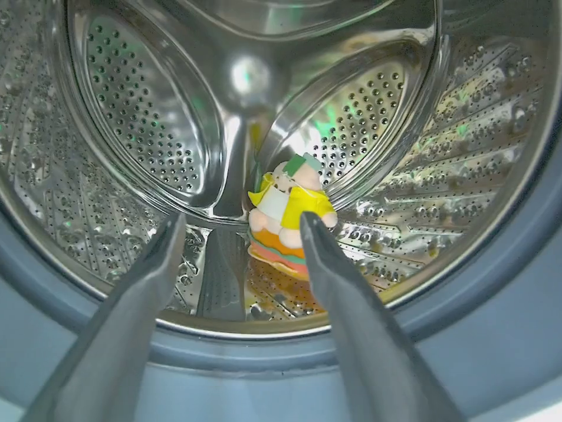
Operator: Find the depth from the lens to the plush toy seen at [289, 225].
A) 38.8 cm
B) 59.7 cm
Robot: A)
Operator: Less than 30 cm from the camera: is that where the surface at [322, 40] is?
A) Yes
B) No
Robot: B)
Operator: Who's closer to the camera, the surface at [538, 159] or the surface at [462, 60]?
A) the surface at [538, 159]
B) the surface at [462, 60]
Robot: A)
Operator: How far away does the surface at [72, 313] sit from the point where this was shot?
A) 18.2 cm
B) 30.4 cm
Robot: A)
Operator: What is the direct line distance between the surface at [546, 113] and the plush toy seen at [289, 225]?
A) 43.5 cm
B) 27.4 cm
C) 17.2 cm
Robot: B)
